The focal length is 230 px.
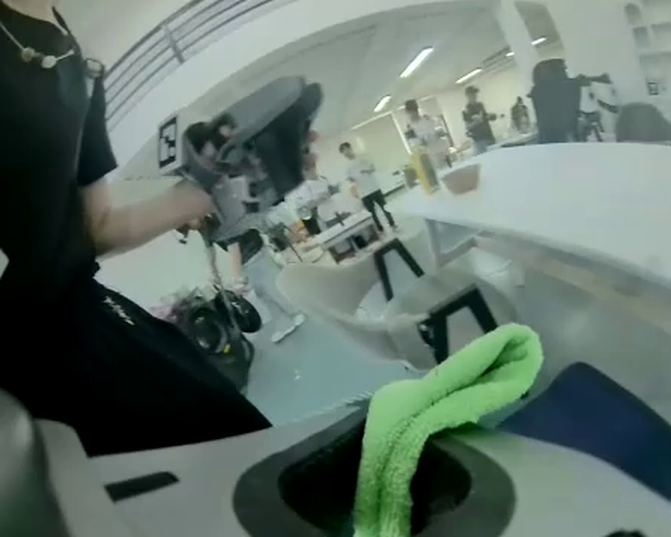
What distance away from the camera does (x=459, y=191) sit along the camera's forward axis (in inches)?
20.34

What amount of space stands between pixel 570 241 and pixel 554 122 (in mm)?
1683

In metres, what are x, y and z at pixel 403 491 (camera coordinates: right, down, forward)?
(0.022, 0.082, 0.058)

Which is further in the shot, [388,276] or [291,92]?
[388,276]

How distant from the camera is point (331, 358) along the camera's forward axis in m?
1.39

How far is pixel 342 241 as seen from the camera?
7.786 feet

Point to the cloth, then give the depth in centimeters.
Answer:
[426, 411], 6.7 centimeters

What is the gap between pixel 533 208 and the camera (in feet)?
0.93

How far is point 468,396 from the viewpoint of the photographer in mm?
65

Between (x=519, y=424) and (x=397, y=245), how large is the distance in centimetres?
66.4

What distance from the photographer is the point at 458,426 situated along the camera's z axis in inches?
2.45

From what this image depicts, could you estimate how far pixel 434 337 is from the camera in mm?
394

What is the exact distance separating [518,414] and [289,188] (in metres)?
0.53

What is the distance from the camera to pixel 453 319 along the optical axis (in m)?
0.43

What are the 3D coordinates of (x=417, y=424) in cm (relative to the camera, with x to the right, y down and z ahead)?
(2.7, 5.5, 6.4)

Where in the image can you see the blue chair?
(607, 427)

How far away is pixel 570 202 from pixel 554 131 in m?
1.55

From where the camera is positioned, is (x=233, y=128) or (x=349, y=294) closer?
(x=233, y=128)

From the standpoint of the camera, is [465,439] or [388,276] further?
[388,276]
